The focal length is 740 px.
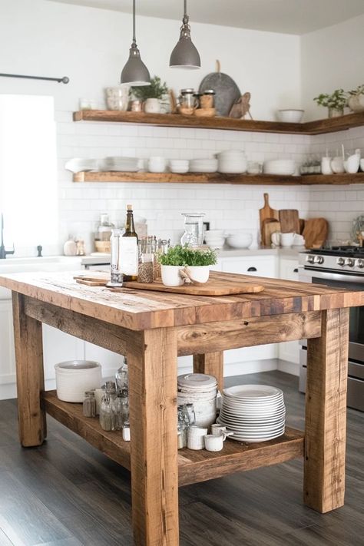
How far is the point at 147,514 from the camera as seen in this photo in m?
2.96

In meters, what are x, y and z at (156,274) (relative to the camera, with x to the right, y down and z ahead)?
(-0.13, 0.01, 3.86)

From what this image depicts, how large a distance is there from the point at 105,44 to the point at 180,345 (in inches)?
157

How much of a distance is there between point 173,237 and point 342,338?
3.42 metres

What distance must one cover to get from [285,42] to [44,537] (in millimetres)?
5445

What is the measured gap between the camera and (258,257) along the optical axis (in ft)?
20.9

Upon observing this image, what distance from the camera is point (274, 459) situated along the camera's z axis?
346 centimetres

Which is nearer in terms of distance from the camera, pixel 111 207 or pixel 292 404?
pixel 292 404

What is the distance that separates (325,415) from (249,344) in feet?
1.74

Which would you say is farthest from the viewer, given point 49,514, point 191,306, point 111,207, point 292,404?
point 111,207

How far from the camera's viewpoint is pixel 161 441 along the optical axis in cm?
295

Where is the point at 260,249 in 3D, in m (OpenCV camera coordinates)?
(0.69, -0.21, 6.52)

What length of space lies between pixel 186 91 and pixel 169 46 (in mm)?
484

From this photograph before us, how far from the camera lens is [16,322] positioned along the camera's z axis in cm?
443

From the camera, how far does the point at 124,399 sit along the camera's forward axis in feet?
12.1

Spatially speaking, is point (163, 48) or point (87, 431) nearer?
point (87, 431)

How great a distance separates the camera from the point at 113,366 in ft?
19.0

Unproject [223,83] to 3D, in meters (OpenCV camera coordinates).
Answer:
(0.38, -1.75, 6.83)

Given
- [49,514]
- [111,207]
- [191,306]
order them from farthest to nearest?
[111,207] > [49,514] > [191,306]

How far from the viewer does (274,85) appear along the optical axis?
7.15 m

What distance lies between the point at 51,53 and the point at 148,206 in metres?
1.52

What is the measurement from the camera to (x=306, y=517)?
3400 millimetres

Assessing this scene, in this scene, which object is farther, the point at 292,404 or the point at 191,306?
the point at 292,404
